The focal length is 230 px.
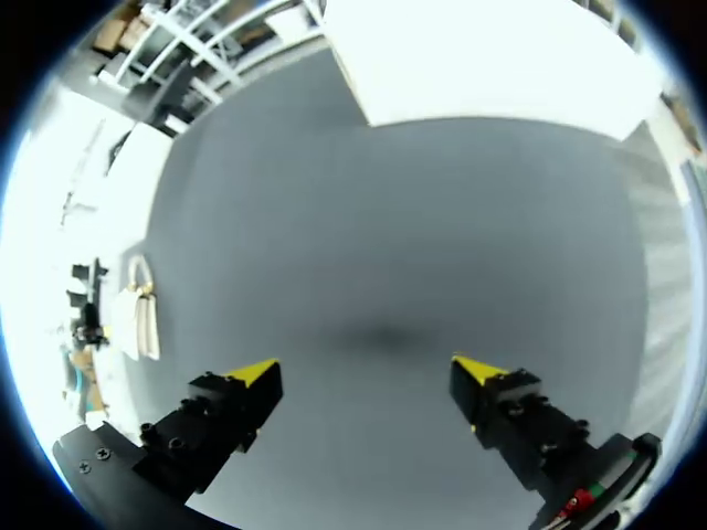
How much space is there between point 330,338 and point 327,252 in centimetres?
8.3

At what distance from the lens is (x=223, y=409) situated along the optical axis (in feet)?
0.194

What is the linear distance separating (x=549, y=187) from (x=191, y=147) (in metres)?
0.650

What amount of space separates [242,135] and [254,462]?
0.510 metres

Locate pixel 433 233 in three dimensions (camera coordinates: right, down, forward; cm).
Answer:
(6.1, -3.6, 20.0)

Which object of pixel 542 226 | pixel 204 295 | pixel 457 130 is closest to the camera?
pixel 542 226

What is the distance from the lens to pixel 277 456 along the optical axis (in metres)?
0.216

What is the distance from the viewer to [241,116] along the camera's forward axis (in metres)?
0.320

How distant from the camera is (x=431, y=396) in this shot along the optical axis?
7.17 inches

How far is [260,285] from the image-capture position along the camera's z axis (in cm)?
24.7

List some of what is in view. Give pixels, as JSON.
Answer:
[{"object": "bag", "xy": [141, 318]}]

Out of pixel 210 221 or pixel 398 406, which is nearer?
pixel 398 406

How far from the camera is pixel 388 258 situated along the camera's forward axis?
0.687 feet

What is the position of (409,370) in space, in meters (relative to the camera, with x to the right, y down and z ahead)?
(0.039, 0.084, 0.191)

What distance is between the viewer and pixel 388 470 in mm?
180

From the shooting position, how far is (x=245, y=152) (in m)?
0.292

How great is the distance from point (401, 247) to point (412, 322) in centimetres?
6.7

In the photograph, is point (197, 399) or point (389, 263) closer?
point (197, 399)
